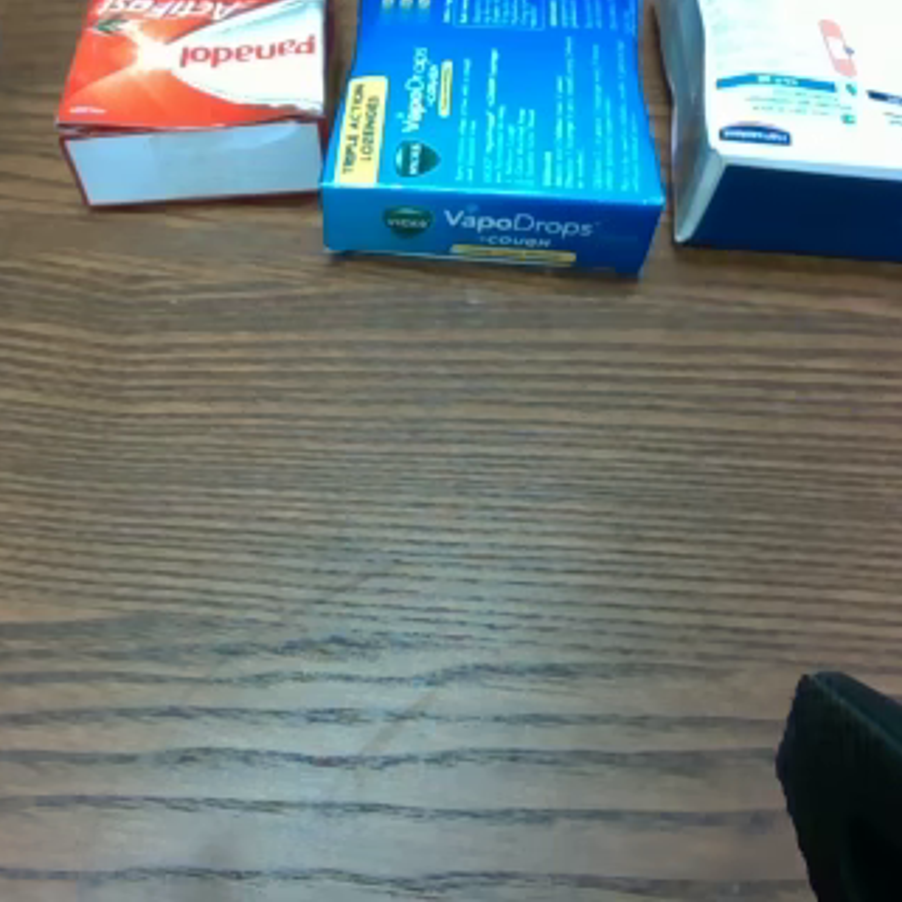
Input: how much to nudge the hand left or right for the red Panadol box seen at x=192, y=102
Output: 3.9 cm to the left
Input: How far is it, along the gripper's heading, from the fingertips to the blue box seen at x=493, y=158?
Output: 15.2 cm
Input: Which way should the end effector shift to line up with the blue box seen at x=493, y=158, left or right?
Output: right
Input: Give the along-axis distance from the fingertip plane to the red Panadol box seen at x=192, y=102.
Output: 17.5 cm
